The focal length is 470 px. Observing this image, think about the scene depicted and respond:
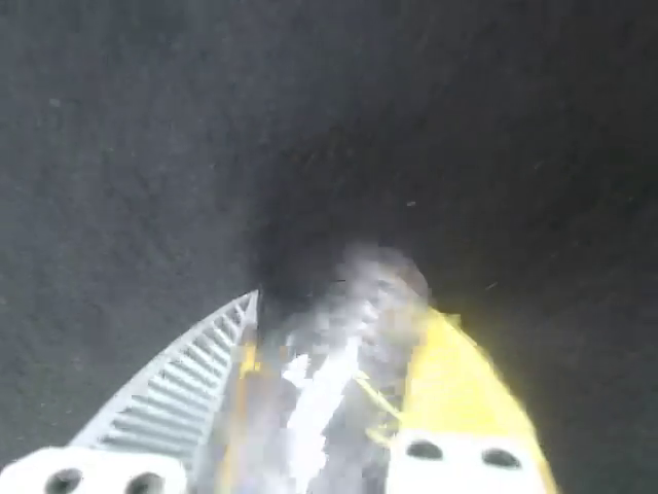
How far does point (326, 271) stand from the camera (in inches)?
4.57

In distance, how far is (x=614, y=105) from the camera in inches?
3.94

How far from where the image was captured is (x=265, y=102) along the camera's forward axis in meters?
0.108

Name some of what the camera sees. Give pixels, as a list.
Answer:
- blurred clear bottle (345, 320)

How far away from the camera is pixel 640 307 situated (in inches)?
4.59

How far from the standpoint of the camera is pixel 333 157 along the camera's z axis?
111 mm

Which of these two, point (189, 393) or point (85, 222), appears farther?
point (85, 222)

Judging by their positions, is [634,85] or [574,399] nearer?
[634,85]

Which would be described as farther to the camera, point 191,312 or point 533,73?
point 191,312

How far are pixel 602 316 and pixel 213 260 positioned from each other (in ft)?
0.330

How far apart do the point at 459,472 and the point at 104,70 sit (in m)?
0.110

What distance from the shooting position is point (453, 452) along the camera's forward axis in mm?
76

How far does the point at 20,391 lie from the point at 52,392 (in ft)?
0.038

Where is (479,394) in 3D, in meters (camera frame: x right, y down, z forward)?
(0.032, 0.031, 0.093)

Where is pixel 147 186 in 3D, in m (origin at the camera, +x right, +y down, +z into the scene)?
(-0.043, -0.014, 0.118)

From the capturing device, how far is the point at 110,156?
117 mm

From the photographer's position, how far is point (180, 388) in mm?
94

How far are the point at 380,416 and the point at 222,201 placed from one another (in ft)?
0.206
